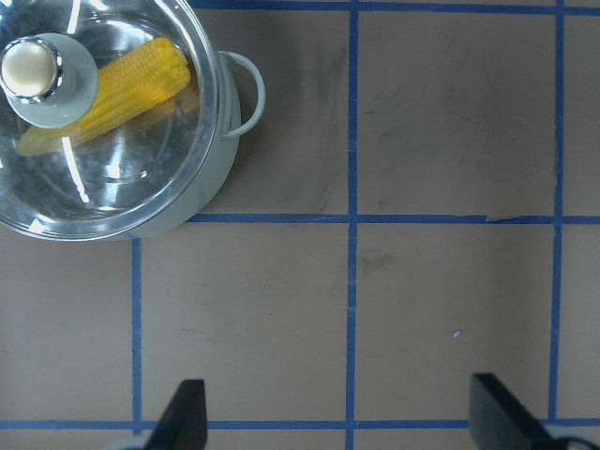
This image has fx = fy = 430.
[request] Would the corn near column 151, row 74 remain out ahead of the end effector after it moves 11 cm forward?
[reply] yep
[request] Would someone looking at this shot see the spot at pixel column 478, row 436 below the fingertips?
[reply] yep
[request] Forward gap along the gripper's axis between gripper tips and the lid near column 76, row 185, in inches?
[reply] 9.1
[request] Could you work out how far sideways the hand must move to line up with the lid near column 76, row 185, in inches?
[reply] 8.3 left
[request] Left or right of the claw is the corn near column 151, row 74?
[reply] left
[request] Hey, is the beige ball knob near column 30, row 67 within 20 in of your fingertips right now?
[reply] yep
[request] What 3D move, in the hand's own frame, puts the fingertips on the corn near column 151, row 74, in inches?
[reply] 5.8 left, 6.7 up, 9.6 forward
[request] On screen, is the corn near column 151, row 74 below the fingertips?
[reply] nope
